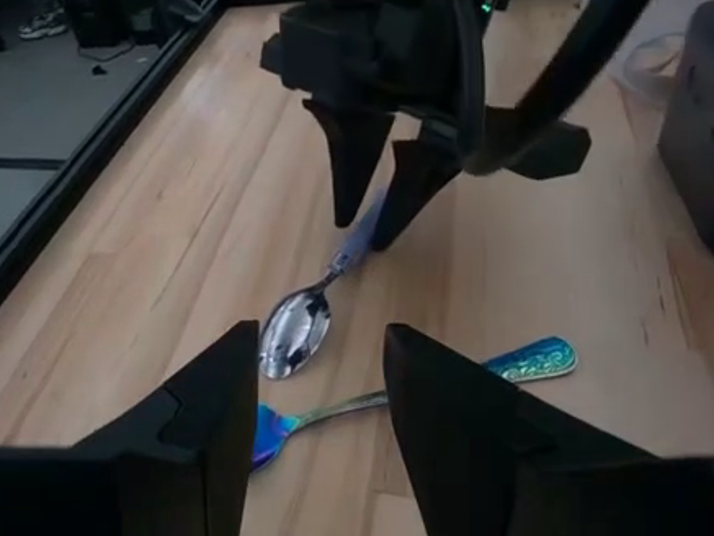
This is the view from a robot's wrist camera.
Question: Describe the move, relative to the hand, that would put the fingertips at the iridescent teal-handled spoon at (541, 358).
Answer: Should be 11 cm right, 7 cm down and 12 cm forward.

Question: What's the straight-line gap from fingertip to the silver spoon at (304, 324)?
Answer: I'd put it at 18 cm.

